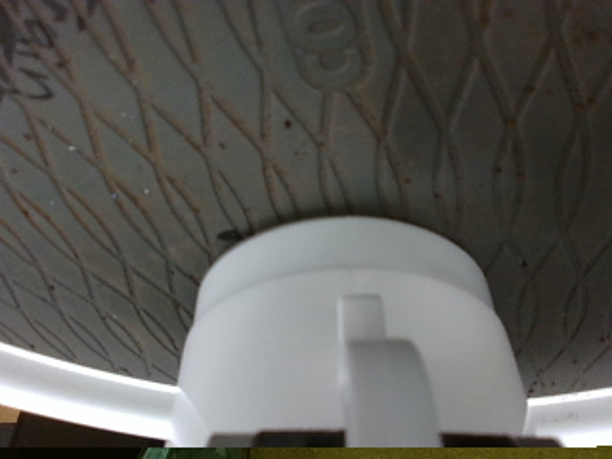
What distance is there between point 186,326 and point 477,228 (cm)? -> 8 centimeters
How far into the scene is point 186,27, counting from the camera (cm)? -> 8 centimeters
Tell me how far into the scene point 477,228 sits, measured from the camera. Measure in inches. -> 4 inches
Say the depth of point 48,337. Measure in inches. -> 6 inches
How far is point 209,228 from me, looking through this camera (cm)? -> 12 centimeters
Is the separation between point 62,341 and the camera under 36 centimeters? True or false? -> true
